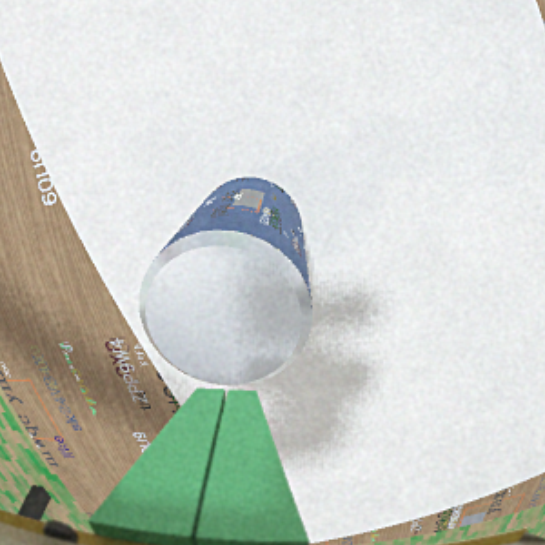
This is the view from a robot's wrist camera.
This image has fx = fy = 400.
Depth reading at the can @ (x=231, y=287), in centimeters?
13.6

Depth reading at the spot at (x=447, y=340), in centimeters?
28.3

Depth reading at the spot at (x=409, y=89), in centimeters?
21.5

Depth reading at the spot at (x=398, y=231), in centimeters?
25.1

Depth reading at the spot at (x=244, y=226), in centimeters?
14.1

